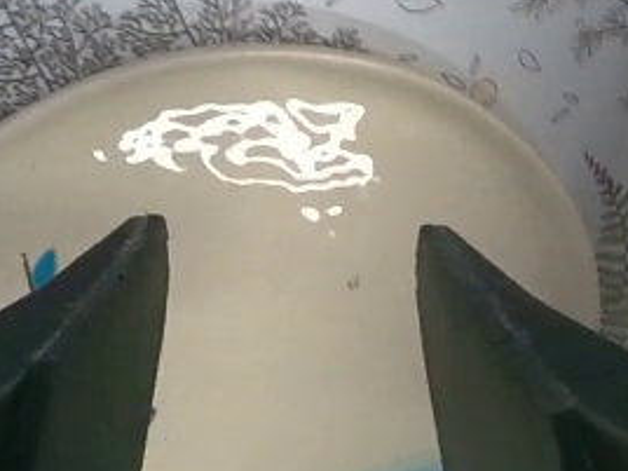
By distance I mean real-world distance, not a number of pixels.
A straight line from pixel (29,12) to pixel (5,422) would be 14.2 centimetres long.
The direct distance between pixel (439,270) and pixel (523,352) works out to 3.6 centimetres.
In camera coordinates, pixel (523,352) has a depth of 9.2 centimetres.
The distance between the lens and pixel (439,270) is 12.7 centimetres.
